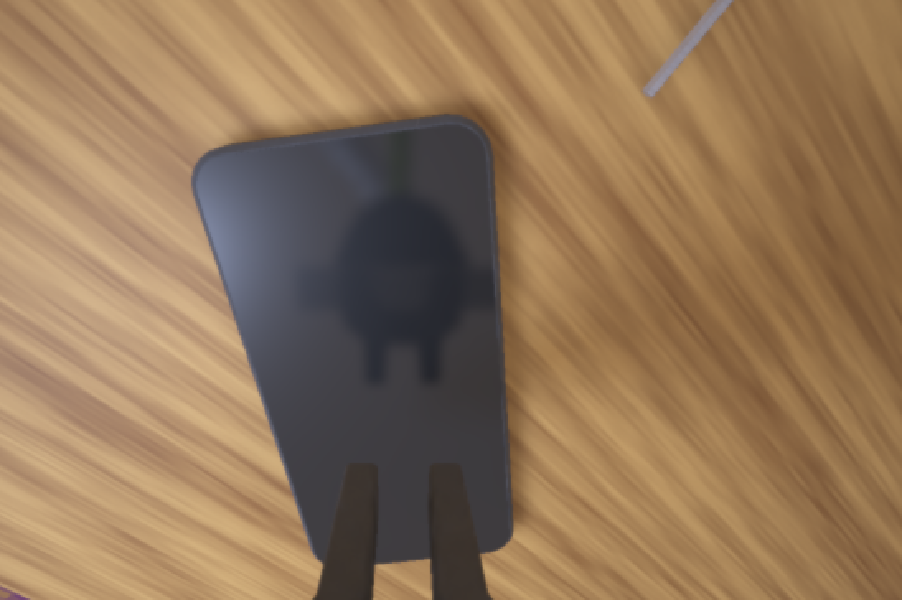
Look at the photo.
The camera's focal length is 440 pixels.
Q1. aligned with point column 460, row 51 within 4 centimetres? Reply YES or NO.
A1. NO.

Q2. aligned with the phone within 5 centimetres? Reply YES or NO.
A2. YES.

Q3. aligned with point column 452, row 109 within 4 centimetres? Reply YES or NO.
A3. NO.

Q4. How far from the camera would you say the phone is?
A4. Looks like 12.4 centimetres.

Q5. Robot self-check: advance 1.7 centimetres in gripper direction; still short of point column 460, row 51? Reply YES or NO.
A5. YES.

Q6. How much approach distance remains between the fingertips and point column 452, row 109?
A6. It's 4.0 centimetres.

